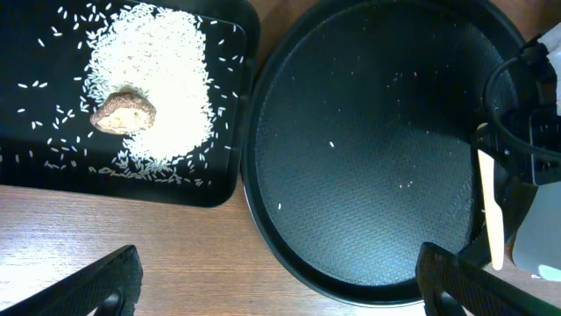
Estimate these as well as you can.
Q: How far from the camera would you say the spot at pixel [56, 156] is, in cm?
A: Maybe 26.7 cm.
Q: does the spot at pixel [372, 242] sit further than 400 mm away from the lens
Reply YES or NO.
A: NO
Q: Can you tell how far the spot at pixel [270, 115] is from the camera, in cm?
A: Its depth is about 29.7 cm.
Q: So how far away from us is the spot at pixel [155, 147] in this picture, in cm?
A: 28.1 cm.
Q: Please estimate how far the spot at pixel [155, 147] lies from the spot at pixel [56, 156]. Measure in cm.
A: Best guess: 9.0 cm.
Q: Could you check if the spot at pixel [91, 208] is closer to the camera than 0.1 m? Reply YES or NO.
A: NO
